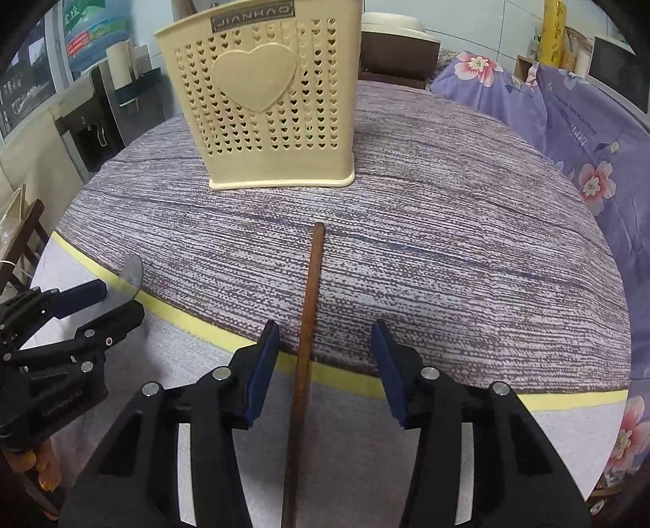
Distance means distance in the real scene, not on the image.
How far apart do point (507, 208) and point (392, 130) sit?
16.3 centimetres

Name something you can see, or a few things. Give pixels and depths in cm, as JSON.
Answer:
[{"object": "brown wooden chopstick", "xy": [310, 301], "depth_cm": 13.9}]

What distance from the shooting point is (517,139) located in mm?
275

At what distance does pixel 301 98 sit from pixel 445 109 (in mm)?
325

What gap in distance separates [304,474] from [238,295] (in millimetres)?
108

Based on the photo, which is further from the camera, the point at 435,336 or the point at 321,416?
the point at 435,336

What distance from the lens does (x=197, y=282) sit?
150 millimetres

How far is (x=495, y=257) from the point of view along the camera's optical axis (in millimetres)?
153

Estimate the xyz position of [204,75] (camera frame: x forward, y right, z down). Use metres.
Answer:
(0.120, -0.083, -0.127)

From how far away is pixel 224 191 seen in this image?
0.21 meters

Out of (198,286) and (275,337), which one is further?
(198,286)

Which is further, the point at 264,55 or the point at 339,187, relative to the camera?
the point at 339,187

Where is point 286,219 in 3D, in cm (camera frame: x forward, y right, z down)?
(18.1, -2.9, -3.2)

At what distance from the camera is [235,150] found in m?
0.18

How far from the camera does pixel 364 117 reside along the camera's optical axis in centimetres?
29.0

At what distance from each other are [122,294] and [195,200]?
4.21 inches

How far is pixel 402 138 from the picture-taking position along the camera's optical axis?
0.25 meters

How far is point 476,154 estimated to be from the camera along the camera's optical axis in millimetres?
242
